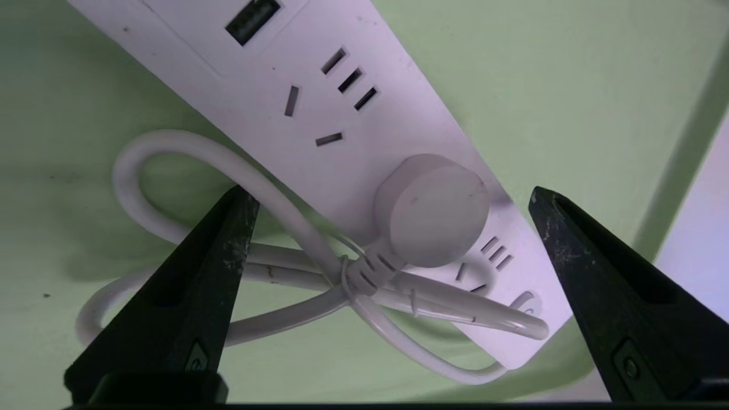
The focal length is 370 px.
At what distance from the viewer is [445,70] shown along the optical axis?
13.1 centimetres

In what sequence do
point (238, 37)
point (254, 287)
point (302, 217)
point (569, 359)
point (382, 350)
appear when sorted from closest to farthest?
point (238, 37)
point (302, 217)
point (254, 287)
point (382, 350)
point (569, 359)

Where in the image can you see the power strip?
(353, 142)

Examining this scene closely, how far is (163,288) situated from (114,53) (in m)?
0.064

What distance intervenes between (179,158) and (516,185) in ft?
0.446

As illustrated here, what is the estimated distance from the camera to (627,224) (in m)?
0.208

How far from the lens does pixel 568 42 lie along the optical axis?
145mm

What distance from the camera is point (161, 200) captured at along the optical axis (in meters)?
0.112

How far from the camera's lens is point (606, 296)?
83 mm

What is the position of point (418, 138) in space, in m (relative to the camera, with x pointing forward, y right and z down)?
(0.101, 0.015, -0.019)

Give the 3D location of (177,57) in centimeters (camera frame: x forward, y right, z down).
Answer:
(7.5, -3.8, -3.1)

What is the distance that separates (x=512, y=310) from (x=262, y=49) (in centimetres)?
10.8

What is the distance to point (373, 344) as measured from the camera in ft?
0.560

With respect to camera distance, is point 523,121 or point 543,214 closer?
point 543,214

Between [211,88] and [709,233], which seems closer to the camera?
[211,88]

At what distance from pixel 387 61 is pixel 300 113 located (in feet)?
0.082

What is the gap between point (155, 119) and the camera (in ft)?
0.341

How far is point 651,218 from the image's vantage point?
213mm
